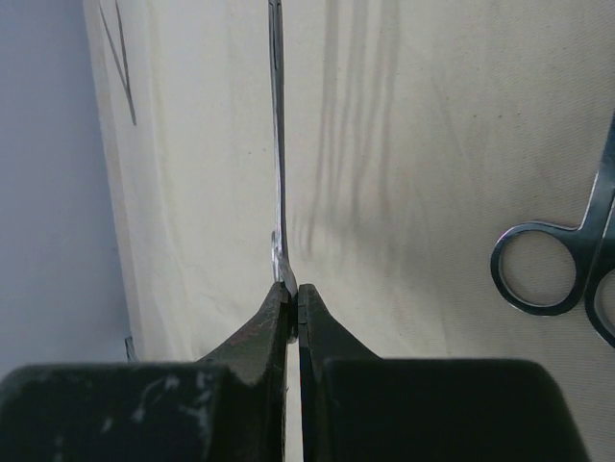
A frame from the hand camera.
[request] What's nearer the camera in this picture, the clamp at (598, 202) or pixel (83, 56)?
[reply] the clamp at (598, 202)
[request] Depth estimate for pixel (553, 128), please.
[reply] roughly 99 millimetres
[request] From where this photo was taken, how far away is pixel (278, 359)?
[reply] roughly 73 millimetres
